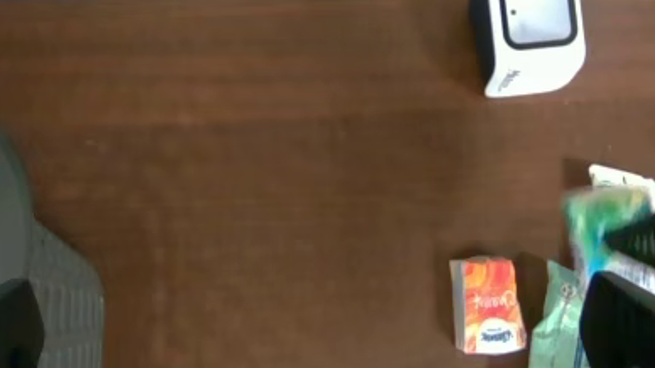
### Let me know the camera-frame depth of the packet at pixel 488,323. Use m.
about 0.458 m

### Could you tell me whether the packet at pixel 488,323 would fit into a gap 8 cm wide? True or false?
true

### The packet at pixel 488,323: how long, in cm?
about 7.9 cm

